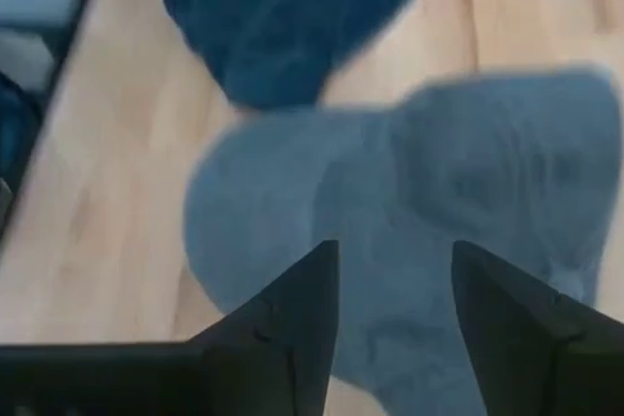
What forward distance along the gripper's axis separates the fingertips from the grey fabric hat @ 482,166?
Answer:
9.7 cm
Check whether the grey fabric hat @ 482,166 lies right of the TCP. Reply YES or NO.
Answer:
YES
